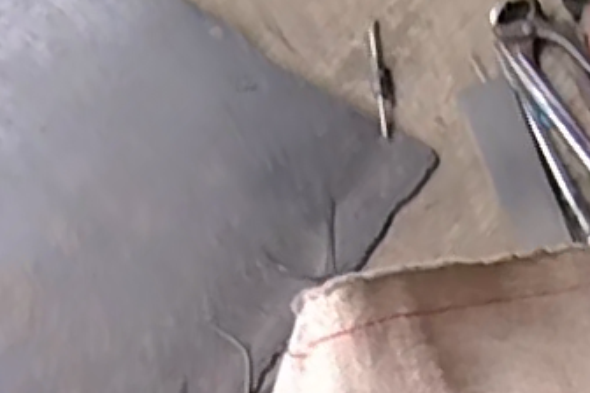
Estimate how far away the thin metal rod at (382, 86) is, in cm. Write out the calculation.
Edge pixels: (374, 20), (391, 138)
Real span: about 10.4 cm
Span in pixels = sqrt((391 - 374)^2 + (138 - 20)^2) = 119 px
Focal length: about 990 px
Distance = focal length * real span / span in pixels = 990 * 10.4 / 119 = 86.5 cm
